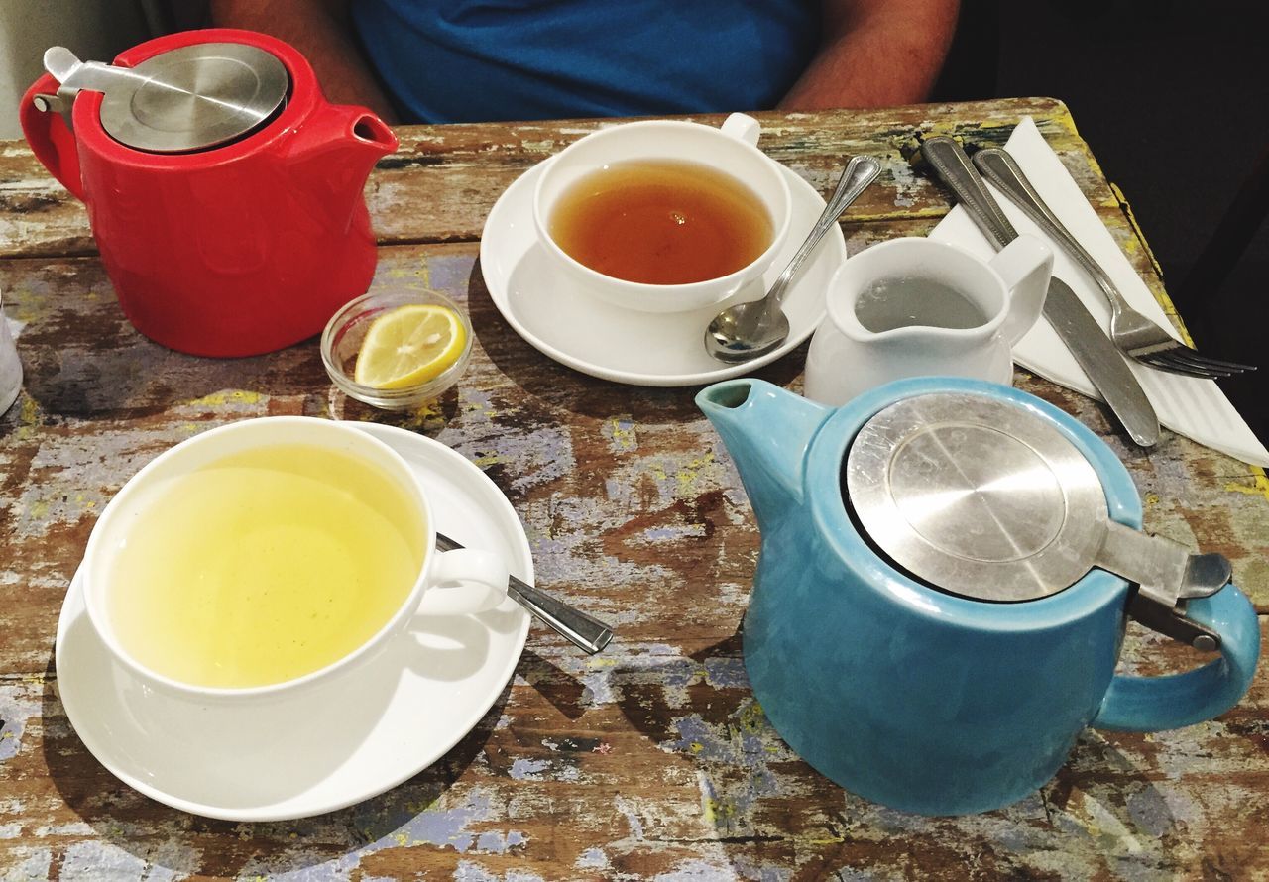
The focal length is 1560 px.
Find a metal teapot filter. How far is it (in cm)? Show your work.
Location: (1010, 511)
Opposite edges: (855, 443), (1205, 596)
Size in pixels = √((1205 − 855)² + (596 − 443)²) = 382 px
Actual size ≈ 11.1 cm
Distance from the camera = focal length × actual size ÷ size in pixels = 1560 × 11.1 ÷ 382 = 45.3 cm
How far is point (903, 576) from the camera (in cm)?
44.7
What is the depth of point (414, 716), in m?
0.521
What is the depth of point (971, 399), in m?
0.483
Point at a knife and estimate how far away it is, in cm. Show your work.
Location: (1056, 299)
Opposite edges: (929, 137), (1158, 439)
Size in pixels = √((1158 − 929)² + (439 − 137)²) = 379 px
Actual size ≈ 15.5 cm
Distance from the camera = focal length × actual size ÷ size in pixels = 1560 × 15.5 ÷ 379 = 63.8 cm
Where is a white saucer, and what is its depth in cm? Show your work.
Location: (330, 717)
Opposite edges: (117, 774), (531, 577)
Size in pixels = √((531 − 117)² + (774 − 577)²) = 458 px
Actual size ≈ 15.2 cm
Distance from the camera = focal length × actual size ÷ size in pixels = 1560 × 15.2 ÷ 458 = 51.8 cm
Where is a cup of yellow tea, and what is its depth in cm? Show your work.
Location: (272, 561)
Opposite edges: (85, 584), (500, 561)
Size in pixels = √((500 − 85)² + (584 − 561)²) = 416 px
Actual size ≈ 13.8 cm
Distance from the camera = focal length × actual size ÷ size in pixels = 1560 × 13.8 ÷ 416 = 51.8 cm
